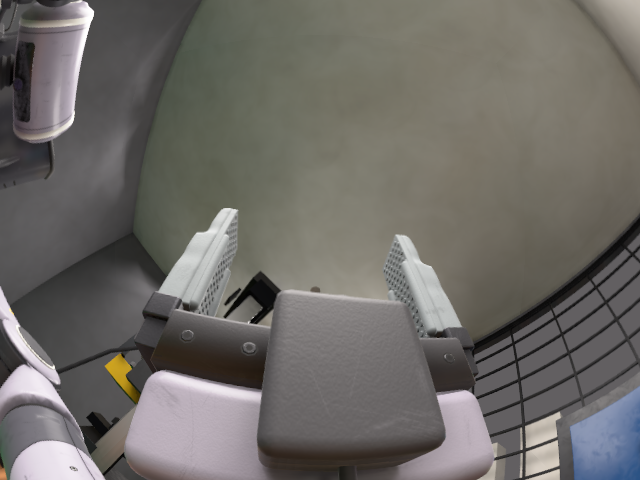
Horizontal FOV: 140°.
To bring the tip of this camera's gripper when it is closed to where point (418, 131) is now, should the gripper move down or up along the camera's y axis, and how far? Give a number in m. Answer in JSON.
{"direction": "up", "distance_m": 0.710}

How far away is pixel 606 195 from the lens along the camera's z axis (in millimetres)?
1026

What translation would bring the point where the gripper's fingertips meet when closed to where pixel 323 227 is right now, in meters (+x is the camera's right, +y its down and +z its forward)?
(0.032, -0.103, 1.968)

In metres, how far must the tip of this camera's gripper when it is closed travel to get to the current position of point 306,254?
2.163

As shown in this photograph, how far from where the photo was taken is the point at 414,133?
5.051 feet

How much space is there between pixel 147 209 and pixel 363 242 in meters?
3.115

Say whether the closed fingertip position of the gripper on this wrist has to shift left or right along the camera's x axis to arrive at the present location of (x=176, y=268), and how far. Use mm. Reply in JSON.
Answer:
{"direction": "left", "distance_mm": 55}

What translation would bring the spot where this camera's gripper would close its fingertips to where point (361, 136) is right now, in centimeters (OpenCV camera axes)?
(29.0, -71.7, 153.7)

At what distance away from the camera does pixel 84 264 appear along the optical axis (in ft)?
9.298

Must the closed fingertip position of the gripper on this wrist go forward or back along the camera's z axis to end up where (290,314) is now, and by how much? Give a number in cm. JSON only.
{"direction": "back", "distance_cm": 10.9}

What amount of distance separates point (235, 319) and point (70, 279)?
3116 mm

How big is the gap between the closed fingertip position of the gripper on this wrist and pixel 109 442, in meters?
1.723

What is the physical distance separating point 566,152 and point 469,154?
739mm

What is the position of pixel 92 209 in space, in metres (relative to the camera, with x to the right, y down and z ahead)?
(-3.008, -0.403, 2.513)

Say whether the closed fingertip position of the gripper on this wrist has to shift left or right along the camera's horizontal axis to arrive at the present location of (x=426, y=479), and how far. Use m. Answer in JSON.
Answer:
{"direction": "right", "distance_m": 0.027}

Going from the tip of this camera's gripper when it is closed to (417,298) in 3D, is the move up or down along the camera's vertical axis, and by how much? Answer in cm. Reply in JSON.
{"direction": "down", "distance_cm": 2.6}

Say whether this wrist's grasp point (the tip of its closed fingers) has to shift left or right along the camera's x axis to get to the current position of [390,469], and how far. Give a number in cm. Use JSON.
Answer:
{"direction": "right", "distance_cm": 1.9}

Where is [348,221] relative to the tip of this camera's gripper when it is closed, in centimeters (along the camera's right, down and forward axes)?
(22.4, -14.4, 185.3)

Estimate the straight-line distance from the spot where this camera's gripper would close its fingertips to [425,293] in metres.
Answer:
0.073

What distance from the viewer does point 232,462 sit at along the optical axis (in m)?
0.037
